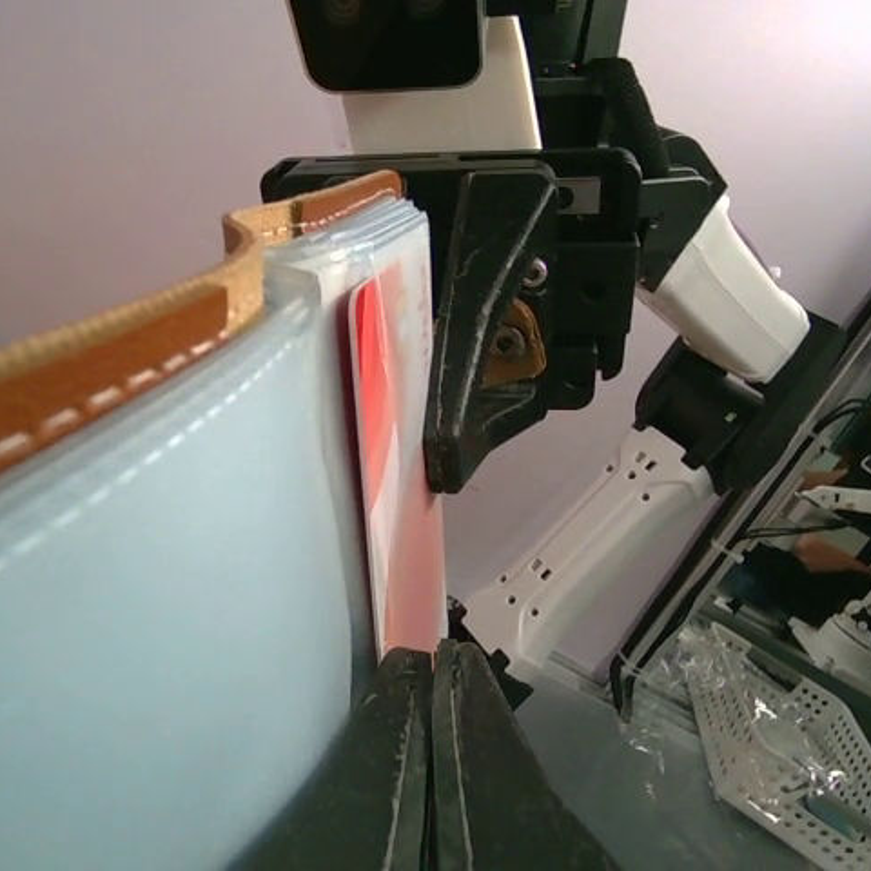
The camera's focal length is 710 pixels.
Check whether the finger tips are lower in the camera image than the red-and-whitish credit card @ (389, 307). Yes.
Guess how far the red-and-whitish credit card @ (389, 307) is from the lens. 0.101 metres, roughly.
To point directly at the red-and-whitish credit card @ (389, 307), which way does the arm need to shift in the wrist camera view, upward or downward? Direction: up.
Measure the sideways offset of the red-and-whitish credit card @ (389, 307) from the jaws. 0.006 metres left, more or less.
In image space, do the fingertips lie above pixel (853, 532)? No.
